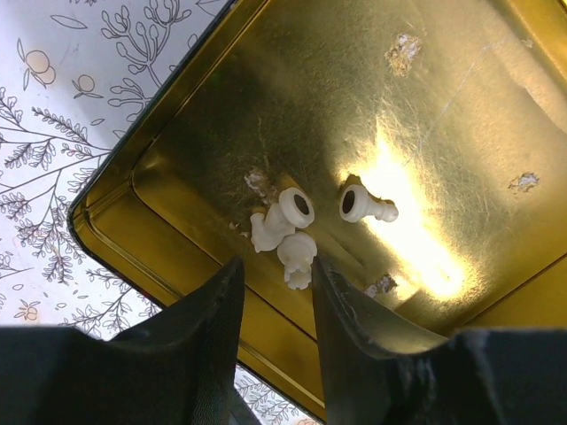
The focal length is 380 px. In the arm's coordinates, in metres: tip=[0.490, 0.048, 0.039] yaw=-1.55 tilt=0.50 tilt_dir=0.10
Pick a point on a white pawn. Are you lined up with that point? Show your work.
White pawn: pixel (359, 205)
Going straight down, the gripper lands at: (281, 241)
Offset right in the picture ≈ 0.032 m
Offset up in the picture ≈ 0.017 m
Picture right, in the arm's axes = (cos(yaw), sin(yaw)) = (cos(-1.55), sin(-1.55)) = (0.021, -1.000)
Picture up, in the arm's axes = (-sin(yaw), cos(yaw)) = (1.000, 0.021)
Move = offset right × picture right + offset up × picture up = 0.032 × (0.021, -1.000) + 0.017 × (1.000, 0.021) = (0.018, -0.032) m
Goal = tip + move = (0.490, 0.048) + (0.018, -0.032) = (0.508, 0.016) m
Distance to move = √(0.018² + (-0.032)²) = 0.037 m
Lined up (within 0.02 m)? 0.037 ≥ 0.02, so no
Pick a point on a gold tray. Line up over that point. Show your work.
Gold tray: pixel (487, 128)
Going straight down, the gripper lands at: (281, 241)
Offset right in the picture ≈ 0.083 m
Offset up in the picture ≈ 0.047 m
Picture right, in the arm's axes = (cos(yaw), sin(yaw)) = (cos(-1.55), sin(-1.55)) = (0.021, -1.000)
Picture up, in the arm's axes = (-sin(yaw), cos(yaw)) = (1.000, 0.021)
Move = offset right × picture right + offset up × picture up = 0.083 × (0.021, -1.000) + 0.047 × (1.000, 0.021) = (0.049, -0.082) m
Goal = tip + move = (0.490, 0.048) + (0.049, -0.082) = (0.539, -0.034) m
Distance to move = √(0.049² + (-0.082)²) = 0.096 m
Lined up already (within 0.02 m)? 0.096 ≥ 0.02, so no
